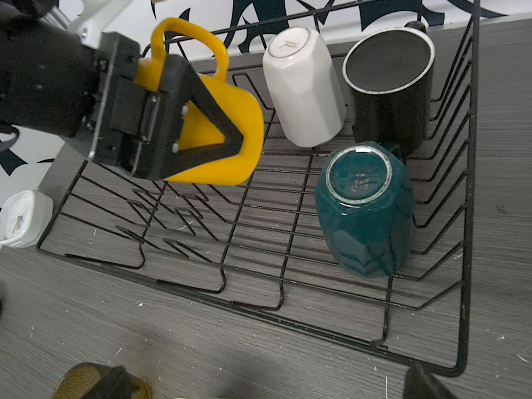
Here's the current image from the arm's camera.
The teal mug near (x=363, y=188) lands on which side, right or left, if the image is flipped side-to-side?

left

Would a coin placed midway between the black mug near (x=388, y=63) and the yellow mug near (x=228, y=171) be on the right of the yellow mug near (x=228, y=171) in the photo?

yes

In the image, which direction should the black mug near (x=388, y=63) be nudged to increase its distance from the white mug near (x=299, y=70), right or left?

right

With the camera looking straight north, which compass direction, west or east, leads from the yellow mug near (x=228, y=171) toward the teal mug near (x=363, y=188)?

east

